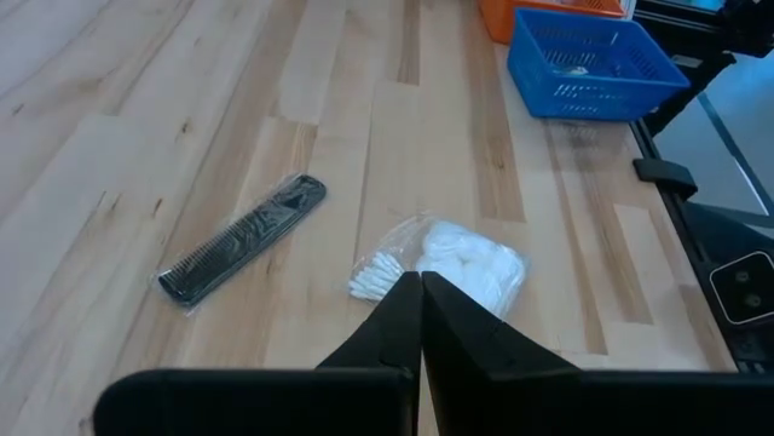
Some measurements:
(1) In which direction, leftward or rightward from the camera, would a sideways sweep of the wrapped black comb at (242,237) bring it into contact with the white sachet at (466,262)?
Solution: rightward
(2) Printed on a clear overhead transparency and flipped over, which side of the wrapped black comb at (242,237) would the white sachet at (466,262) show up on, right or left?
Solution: left
